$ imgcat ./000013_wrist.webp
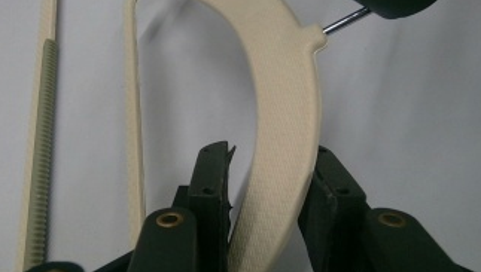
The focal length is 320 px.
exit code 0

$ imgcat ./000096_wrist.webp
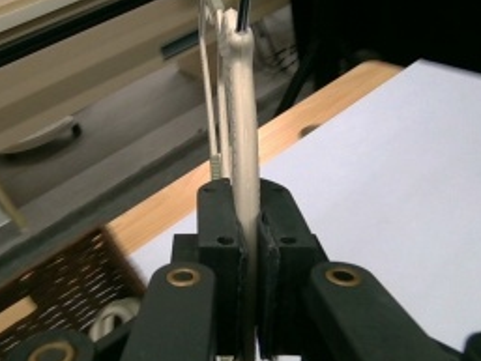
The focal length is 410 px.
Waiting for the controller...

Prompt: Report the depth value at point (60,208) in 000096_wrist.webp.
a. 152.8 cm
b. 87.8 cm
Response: a.

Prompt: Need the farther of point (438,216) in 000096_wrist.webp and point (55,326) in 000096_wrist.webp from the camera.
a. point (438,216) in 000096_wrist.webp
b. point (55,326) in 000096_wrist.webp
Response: a.

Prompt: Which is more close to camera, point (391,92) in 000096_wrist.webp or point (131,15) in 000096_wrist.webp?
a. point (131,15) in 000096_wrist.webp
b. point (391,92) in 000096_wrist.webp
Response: b.

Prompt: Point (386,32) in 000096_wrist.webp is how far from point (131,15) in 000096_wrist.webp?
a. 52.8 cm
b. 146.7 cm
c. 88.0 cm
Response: c.

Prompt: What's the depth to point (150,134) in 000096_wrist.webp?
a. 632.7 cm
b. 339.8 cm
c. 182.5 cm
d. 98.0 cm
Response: c.

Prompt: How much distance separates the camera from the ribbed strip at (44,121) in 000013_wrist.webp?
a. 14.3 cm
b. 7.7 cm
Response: a.

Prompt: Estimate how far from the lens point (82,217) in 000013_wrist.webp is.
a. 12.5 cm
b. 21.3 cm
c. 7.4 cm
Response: a.

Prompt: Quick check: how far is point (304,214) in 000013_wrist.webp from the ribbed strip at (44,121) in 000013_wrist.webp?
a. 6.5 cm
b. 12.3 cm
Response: b.

